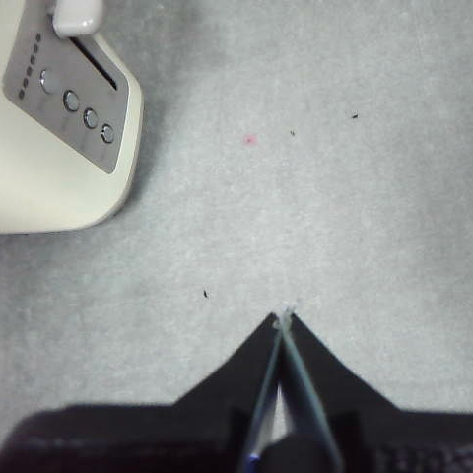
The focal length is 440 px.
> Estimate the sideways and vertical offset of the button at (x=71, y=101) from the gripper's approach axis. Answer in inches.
The alignment correction needed for the button at (x=71, y=101) in the end effector's frame is 5.5in left and 1.9in up.
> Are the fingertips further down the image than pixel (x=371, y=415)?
No.
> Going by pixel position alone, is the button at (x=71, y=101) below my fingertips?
No.
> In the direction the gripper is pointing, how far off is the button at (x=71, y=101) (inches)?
The remaining forward travel before the fingers are even with the button at (x=71, y=101) is 7.2in.
